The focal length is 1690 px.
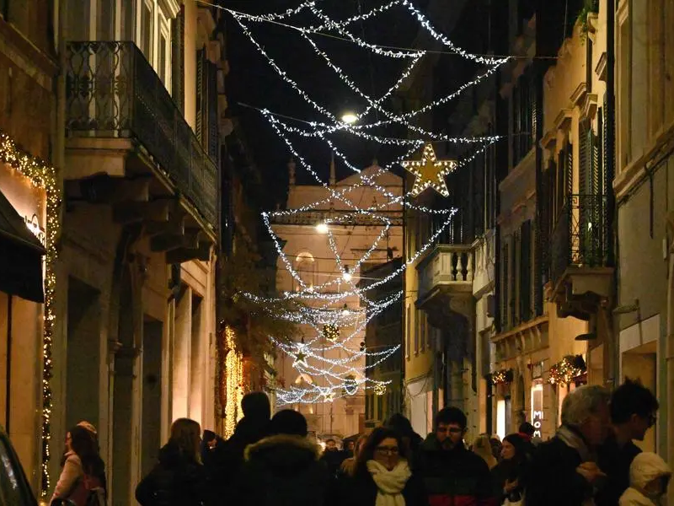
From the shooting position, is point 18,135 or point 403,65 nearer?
point 18,135

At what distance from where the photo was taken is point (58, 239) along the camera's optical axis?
54.6 ft

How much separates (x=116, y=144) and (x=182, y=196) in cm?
381

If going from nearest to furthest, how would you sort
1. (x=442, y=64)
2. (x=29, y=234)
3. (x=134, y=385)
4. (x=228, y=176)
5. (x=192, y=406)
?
1. (x=29, y=234)
2. (x=134, y=385)
3. (x=192, y=406)
4. (x=228, y=176)
5. (x=442, y=64)

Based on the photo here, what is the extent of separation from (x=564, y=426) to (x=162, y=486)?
4361 millimetres

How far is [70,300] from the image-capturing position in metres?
19.9

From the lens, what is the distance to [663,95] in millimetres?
18801

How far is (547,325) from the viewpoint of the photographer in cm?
2872

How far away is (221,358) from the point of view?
35.6 meters

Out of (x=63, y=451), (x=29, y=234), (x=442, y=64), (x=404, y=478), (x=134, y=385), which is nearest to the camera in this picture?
(x=404, y=478)

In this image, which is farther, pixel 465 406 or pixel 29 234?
pixel 465 406

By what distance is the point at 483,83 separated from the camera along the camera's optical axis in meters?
37.5

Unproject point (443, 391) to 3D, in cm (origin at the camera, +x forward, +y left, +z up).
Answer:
(4525, -285, -371)

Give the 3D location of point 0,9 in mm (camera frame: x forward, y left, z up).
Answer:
(14551, 2903, 2096)

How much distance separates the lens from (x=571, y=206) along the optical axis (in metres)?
22.6

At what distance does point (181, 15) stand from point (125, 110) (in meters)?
8.89

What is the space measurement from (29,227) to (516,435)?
4873mm

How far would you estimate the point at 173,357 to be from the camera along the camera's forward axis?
2840cm

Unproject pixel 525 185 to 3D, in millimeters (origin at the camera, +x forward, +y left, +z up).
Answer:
(31629, -3519, 1252)

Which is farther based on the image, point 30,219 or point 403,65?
point 403,65

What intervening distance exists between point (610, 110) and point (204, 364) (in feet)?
36.6

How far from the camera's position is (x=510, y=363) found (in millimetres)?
33284

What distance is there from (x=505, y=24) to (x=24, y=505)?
29.4m
